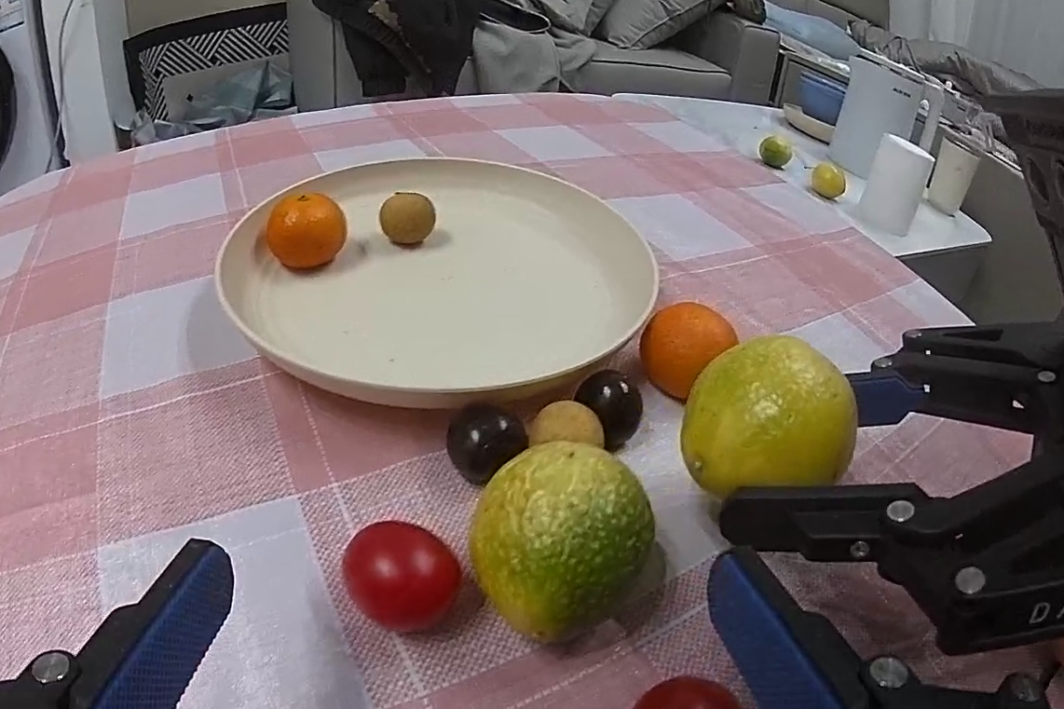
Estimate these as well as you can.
1. Is the brown longan near <406, 218> too wide for a 0.047 m grip? Return JSON.
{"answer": false}
2. The green fruit near <562, 542> won't move. To reach it, does the tan longan near <564, 426> go up or down in the image? Return JSON.
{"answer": "down"}
3. quick depth q: does the tan longan near <564, 426> need to go farther from the cam or closer to the cam to get to the brown longan near <406, 218>? Return JSON.
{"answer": "farther"}
